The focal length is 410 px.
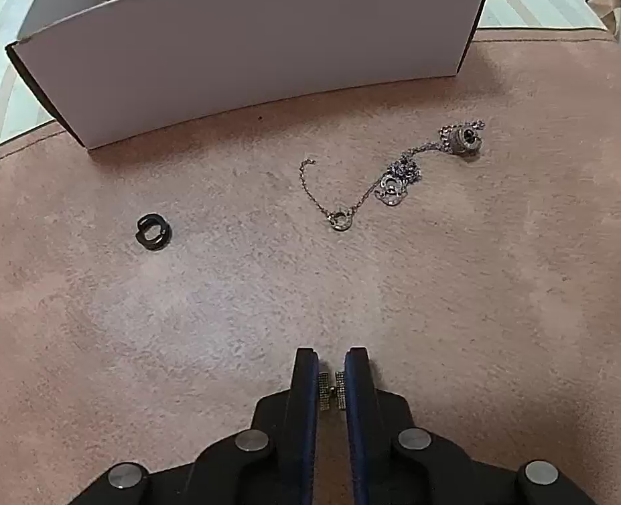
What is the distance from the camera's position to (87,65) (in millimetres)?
122

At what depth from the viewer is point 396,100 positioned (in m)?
0.170

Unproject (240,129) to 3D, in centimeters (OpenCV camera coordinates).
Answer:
(-3.0, -5.2, 16.6)

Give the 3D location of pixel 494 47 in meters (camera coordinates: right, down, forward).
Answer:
(0.097, -0.110, 0.184)

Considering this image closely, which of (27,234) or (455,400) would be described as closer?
(455,400)

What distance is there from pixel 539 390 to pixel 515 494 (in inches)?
3.09

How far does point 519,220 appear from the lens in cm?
14.8

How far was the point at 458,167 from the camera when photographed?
157 millimetres

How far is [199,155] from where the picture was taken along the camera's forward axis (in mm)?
162

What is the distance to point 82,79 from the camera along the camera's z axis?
127mm

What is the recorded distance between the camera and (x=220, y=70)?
146 millimetres

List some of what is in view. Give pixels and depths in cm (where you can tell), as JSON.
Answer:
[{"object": "black ring", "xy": [154, 232]}, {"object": "small gold earring", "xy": [331, 390], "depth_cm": 12.8}, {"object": "silver chain", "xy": [392, 183]}, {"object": "pink carpet", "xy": [56, 368], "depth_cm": 13.2}, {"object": "white cardboard box", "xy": [257, 32], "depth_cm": 13.2}]

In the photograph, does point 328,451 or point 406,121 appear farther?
point 406,121

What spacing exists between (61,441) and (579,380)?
19.5 cm

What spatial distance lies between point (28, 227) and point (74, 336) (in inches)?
2.36

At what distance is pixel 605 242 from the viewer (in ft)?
0.469

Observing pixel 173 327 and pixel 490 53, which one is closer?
pixel 173 327

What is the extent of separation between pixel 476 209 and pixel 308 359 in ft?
0.285
